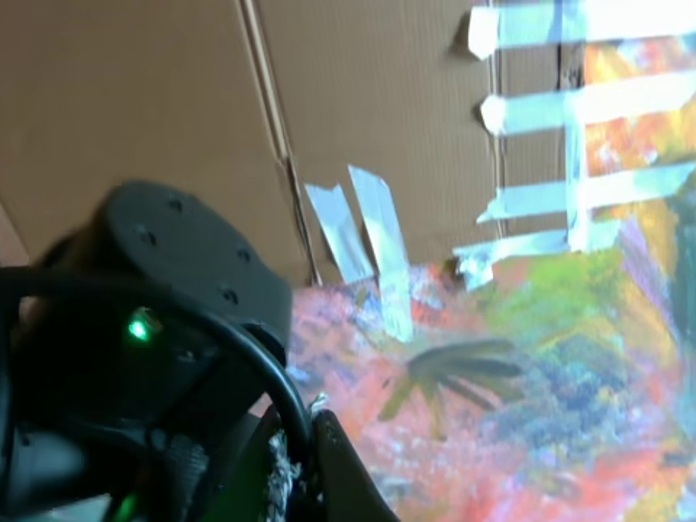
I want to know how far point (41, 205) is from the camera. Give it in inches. 26.3in
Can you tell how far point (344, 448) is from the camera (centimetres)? 7.3cm
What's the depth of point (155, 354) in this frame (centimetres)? 12.3cm
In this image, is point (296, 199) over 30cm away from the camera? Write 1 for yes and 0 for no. 1
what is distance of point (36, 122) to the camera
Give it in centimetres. 61.7cm
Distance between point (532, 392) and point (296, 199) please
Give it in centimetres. 60.4cm
